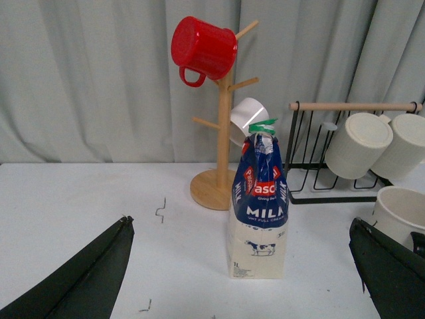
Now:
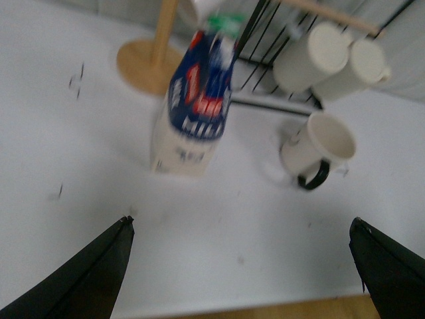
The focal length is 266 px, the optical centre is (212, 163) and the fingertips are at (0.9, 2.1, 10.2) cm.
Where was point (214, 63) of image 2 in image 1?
[259, 153]
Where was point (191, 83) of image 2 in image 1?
[248, 180]
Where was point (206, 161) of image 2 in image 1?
[281, 255]
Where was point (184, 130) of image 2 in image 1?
[249, 218]
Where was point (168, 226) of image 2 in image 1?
out of view
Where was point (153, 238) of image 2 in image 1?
out of view
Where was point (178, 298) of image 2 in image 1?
out of view
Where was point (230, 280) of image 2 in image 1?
out of view
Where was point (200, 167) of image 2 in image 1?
[277, 264]
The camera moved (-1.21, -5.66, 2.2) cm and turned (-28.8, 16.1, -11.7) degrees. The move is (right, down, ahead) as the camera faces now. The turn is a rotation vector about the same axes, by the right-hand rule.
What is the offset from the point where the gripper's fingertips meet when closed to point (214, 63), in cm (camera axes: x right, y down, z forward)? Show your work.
Same point in image 1: (259, 153)
Lens distortion: small
Without the rotation = (259, 153) rotated by (28.8, -16.1, 11.7) degrees = (201, 8)
Shift in y = 8 - 63 = -55 px
Pixels from centre = 8 - 163 = -155 px
Depth = (focal length * move down - pixels from centre * move ahead) / shift = (266 * (-5.66) - (-155) * 2.2) / (-55) = (-1505.56 - (-341)) / (-55) = -1164.56 / (-55) = 21.2 cm
Right of the camera = (x - centre x) * depth / focal length = (214 - 212) * 21.2 / 266 = 0.2 cm
Down from the camera = (y - centre y) * depth / focal length = (63 - 163) * 21.2 / 266 = -8.0 cm
Offset = (right, down, depth) - fingertips = (0.2, -8.0, 21.2) - (0.9, 2.1, 10.2) = (-0.7, -10.1, 11.0) cm
Between the fingers? no
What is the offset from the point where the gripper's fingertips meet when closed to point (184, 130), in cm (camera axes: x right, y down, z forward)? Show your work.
Same point in image 1: (249, 218)
Lens distortion: small
Without the rotation = (249, 218) rotated by (28.8, -16.1, 11.7) degrees = (175, 80)
Shift in y = 80 - 130 = -50 px
Pixels from centre = 80 - 163 = -83 px
Depth = (focal length * move down - pixels from centre * move ahead) / shift = (266 * (-5.66) - (-83) * 2.2) / (-50) = (-1505.56 - (-182.6)) / (-50) = -1322.96 / (-50) = 26.5 cm
Right of the camera = (x - centre x) * depth / focal length = (184 - 212) * 26.5 / 266 = -2.8 cm
Down from the camera = (y - centre y) * depth / focal length = (130 - 163) * 26.5 / 266 = -3.3 cm
Offset = (right, down, depth) - fingertips = (-2.8, -3.3, 26.5) - (0.9, 2.1, 10.2) = (-3.7, -5.4, 16.3) cm
Between the fingers? no
